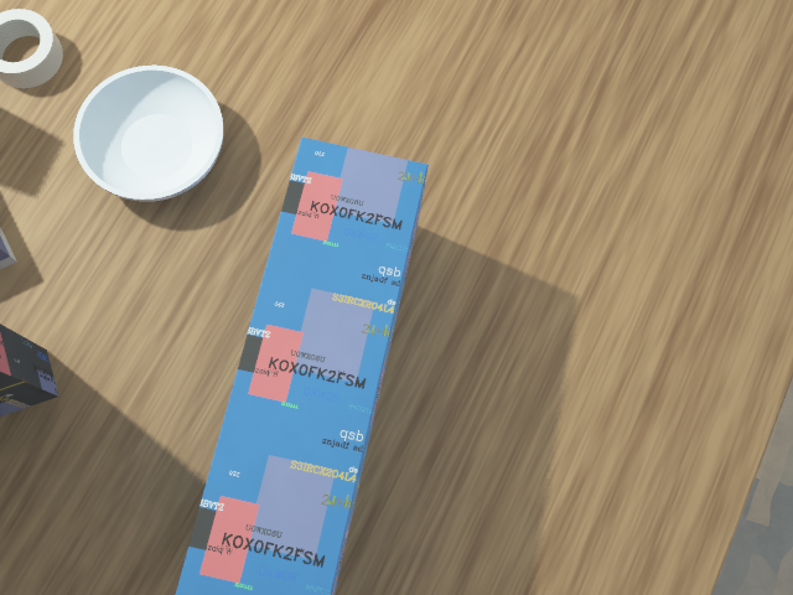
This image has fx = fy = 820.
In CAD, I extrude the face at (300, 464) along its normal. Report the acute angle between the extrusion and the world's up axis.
0°
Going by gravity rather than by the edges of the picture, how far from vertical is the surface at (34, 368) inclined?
0°
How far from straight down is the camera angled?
16°
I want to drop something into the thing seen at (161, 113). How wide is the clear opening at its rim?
8.6 cm
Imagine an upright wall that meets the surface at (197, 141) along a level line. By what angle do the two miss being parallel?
64°
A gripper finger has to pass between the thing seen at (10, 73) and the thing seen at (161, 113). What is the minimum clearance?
4.4 cm
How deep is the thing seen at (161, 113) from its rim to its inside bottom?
2.1 cm
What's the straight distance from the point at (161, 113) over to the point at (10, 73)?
9.7 cm
